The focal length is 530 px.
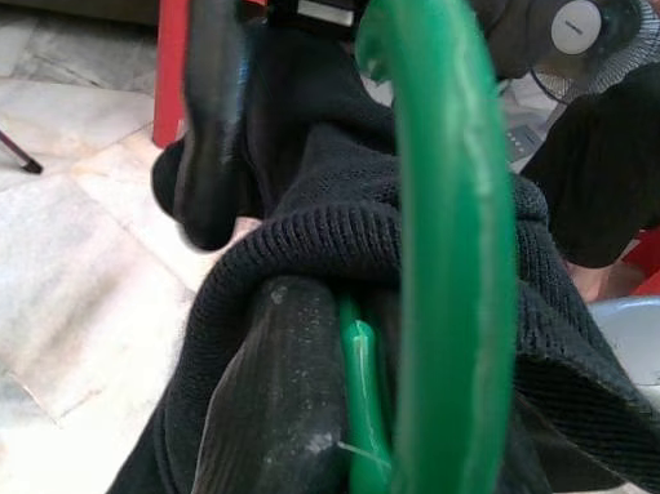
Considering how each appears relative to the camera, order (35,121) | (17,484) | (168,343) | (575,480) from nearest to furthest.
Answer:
(575,480) → (17,484) → (168,343) → (35,121)

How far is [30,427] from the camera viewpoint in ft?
2.56

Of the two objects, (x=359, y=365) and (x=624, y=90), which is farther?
(x=624, y=90)

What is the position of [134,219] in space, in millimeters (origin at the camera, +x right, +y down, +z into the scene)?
(-393, -55, 1034)

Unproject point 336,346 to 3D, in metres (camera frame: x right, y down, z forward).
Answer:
(0.001, 0.012, 0.064)

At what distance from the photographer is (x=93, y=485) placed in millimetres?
762

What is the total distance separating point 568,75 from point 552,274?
1157 mm

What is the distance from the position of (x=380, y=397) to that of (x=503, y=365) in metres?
0.01

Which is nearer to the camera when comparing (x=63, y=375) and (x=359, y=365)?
(x=359, y=365)

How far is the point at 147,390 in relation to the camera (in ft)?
2.81

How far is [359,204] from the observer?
7.5 centimetres

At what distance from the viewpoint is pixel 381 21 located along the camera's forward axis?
6.3 cm

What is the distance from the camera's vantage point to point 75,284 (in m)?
0.93

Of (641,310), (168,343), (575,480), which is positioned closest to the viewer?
(575,480)

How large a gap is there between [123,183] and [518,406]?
1.11 meters

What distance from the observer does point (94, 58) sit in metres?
1.28

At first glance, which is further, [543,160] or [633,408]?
[543,160]

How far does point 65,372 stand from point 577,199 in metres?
0.89

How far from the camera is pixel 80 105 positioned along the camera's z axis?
3.872ft

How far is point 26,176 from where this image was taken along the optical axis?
1.04 meters

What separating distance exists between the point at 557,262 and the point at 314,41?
107mm

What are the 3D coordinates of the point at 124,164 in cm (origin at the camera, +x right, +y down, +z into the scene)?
(-44.4, -17.8, 110.6)

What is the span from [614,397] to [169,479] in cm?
9.3
